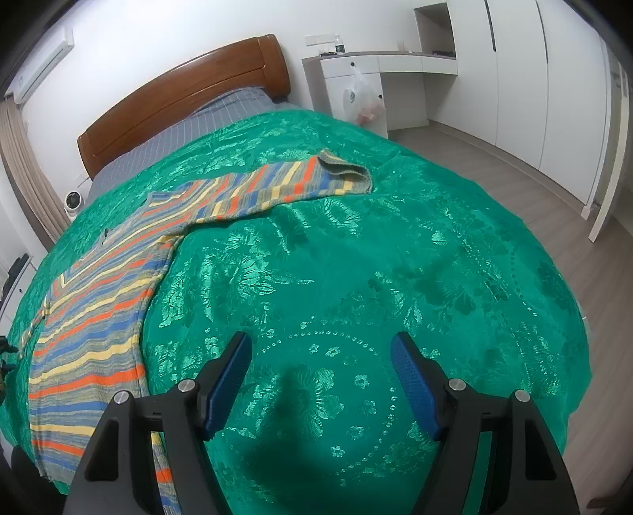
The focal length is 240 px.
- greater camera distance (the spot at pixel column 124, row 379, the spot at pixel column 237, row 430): spot at pixel column 124, row 379
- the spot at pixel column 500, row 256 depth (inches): 5.3
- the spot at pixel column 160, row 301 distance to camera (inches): 7.4
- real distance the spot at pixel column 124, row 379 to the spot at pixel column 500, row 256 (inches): 11.5
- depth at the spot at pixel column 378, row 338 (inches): 5.1
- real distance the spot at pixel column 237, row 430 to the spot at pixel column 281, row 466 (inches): 1.3
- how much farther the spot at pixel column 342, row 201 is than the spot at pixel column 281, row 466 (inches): 5.1
